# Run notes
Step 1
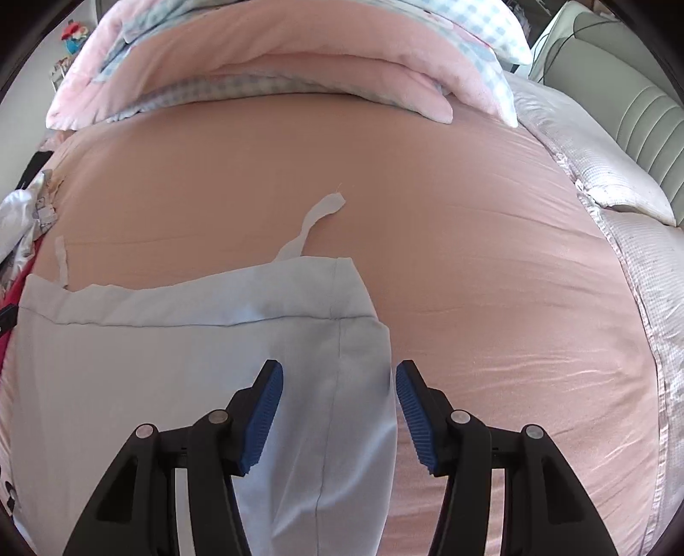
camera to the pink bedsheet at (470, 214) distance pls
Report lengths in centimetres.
20.0 centimeters
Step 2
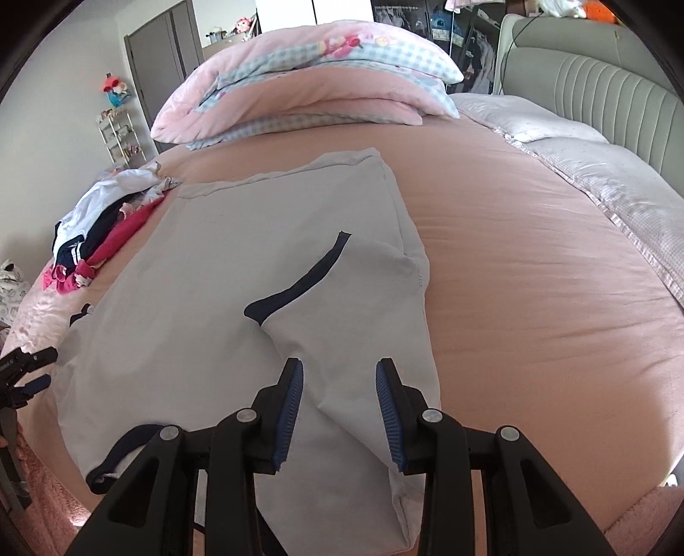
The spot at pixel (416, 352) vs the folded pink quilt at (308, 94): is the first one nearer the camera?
yes
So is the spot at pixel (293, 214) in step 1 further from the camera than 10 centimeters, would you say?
yes
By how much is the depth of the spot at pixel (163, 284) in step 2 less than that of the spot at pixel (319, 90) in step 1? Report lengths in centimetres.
7.9 centimeters
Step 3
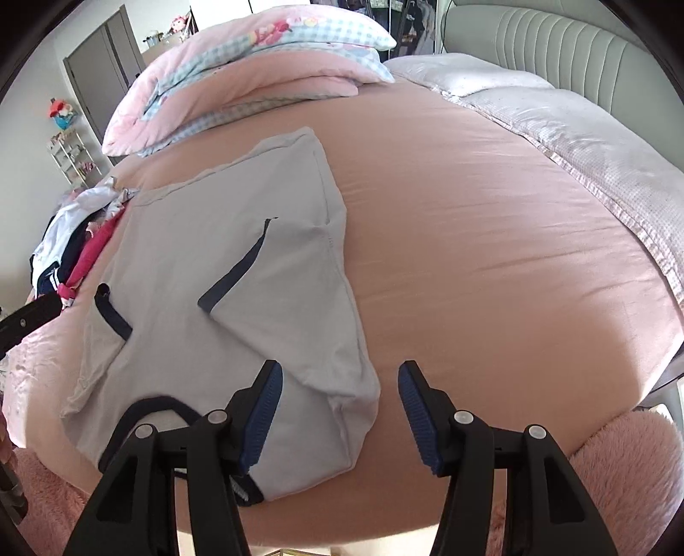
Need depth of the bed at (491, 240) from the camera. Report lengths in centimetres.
20.0 centimeters
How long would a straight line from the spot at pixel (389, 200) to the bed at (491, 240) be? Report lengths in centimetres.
10.9 centimeters
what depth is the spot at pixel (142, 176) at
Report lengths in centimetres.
54.0 centimeters
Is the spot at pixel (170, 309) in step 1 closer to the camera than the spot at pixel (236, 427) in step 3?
no
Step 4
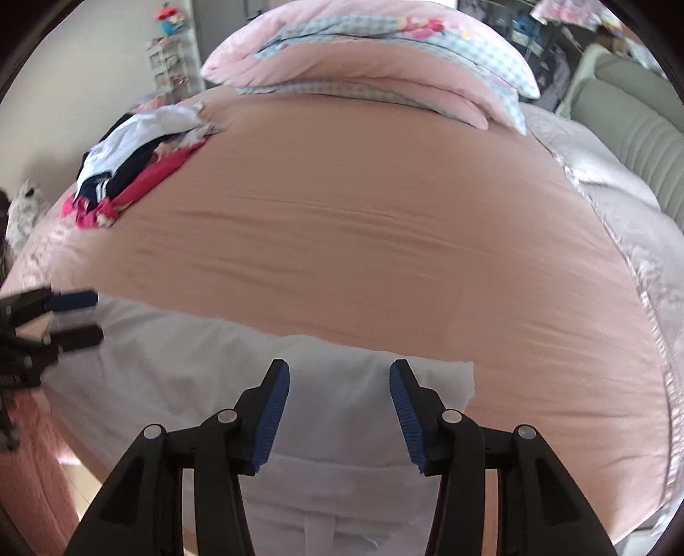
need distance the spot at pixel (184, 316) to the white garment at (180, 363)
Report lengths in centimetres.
4.5 centimeters
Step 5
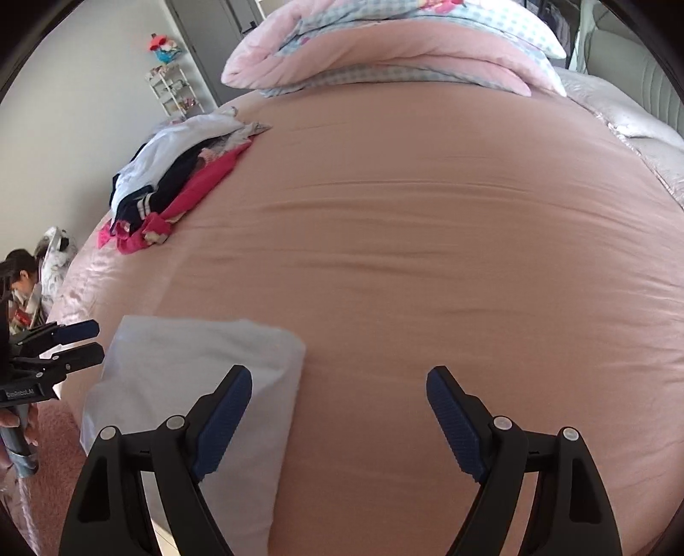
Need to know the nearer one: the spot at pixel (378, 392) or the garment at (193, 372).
the spot at pixel (378, 392)
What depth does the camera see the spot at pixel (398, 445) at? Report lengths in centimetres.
12.4 centimeters
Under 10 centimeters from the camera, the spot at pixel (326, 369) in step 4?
no
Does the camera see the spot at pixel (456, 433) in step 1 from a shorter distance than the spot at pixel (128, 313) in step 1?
yes
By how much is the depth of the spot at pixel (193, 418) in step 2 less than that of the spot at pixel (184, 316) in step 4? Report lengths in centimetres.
6.3 centimeters
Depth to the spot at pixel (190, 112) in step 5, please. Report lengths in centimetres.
169.6 centimeters
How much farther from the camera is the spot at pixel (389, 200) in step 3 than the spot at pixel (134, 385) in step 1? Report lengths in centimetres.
13.2 centimeters
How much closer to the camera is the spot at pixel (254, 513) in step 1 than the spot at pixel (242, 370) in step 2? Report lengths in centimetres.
5.6 centimeters
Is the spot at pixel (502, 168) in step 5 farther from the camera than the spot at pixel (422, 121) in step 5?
no
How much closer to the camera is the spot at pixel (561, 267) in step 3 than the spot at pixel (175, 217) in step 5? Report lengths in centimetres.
15.0 centimeters
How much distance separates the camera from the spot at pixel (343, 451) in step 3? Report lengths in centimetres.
12.9 centimeters
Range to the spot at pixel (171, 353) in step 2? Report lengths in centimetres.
16.5 centimeters
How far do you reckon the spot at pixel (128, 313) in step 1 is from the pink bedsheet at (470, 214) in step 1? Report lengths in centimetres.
28.1 centimeters
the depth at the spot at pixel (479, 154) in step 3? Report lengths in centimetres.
29.3 centimeters
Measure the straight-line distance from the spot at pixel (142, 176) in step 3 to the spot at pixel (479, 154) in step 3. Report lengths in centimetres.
82.1 centimeters
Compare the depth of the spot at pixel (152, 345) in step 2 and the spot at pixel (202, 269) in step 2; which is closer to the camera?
the spot at pixel (152, 345) in step 2
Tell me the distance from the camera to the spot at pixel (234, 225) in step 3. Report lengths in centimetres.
25.8 centimeters
